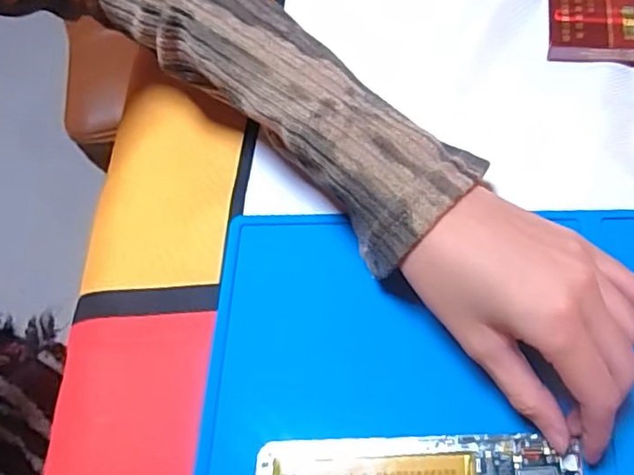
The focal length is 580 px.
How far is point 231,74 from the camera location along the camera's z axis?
0.278 m

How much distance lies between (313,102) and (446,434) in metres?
0.161

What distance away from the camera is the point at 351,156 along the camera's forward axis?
9.74 inches

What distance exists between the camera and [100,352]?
0.307m

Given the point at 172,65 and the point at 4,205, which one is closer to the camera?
the point at 172,65

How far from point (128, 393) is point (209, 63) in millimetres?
160

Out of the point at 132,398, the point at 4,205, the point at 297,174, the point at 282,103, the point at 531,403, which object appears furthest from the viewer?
the point at 4,205

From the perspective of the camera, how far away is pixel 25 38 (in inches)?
48.71

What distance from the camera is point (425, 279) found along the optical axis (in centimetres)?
24.3

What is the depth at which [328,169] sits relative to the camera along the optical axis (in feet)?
0.836

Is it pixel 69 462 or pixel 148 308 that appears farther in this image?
pixel 148 308

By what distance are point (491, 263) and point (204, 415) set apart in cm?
15.7

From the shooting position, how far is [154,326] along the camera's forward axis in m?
0.310

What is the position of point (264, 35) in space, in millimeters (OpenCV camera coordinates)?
(-22, -94, 275)

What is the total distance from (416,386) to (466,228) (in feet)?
0.285

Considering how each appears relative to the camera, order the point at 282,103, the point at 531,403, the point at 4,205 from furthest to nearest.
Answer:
the point at 4,205
the point at 282,103
the point at 531,403

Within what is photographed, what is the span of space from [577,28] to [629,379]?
0.226m

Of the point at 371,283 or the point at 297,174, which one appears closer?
the point at 371,283

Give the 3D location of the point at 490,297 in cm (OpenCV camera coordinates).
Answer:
(6.8, 2.4, 21.8)

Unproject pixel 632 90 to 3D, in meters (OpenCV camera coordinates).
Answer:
(0.193, -0.091, 0.321)

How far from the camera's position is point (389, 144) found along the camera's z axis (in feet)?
0.812

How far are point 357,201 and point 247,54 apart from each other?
0.086 metres

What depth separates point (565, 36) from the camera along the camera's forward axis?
12.98 inches
